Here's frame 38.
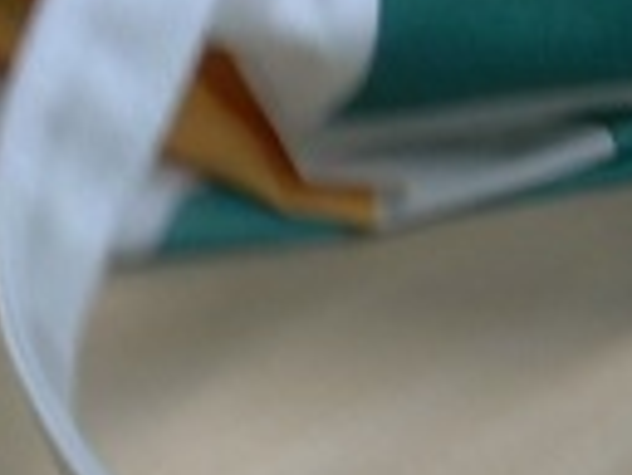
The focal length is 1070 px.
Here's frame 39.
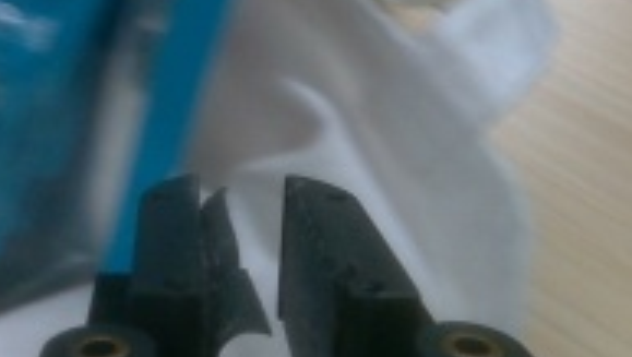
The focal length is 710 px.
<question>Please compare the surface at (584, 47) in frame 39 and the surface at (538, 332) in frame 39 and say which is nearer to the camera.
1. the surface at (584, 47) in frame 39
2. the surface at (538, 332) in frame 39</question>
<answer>2. the surface at (538, 332) in frame 39</answer>
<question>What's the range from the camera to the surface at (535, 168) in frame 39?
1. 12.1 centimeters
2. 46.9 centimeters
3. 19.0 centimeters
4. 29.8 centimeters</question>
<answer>4. 29.8 centimeters</answer>
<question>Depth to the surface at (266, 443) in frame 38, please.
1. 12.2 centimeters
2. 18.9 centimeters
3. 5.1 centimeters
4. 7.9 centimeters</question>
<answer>2. 18.9 centimeters</answer>
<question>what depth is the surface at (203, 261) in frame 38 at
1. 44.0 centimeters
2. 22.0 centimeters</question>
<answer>2. 22.0 centimeters</answer>
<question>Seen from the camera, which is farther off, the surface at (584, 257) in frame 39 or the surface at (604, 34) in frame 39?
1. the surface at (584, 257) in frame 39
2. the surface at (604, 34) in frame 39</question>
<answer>2. the surface at (604, 34) in frame 39</answer>
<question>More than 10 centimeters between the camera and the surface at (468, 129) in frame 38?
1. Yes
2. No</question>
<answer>1. Yes</answer>
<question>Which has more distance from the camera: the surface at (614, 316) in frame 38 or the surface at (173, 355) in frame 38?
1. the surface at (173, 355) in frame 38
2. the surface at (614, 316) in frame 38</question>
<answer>2. the surface at (614, 316) in frame 38</answer>
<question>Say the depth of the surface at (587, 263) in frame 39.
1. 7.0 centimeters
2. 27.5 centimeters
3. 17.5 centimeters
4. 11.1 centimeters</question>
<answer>2. 27.5 centimeters</answer>
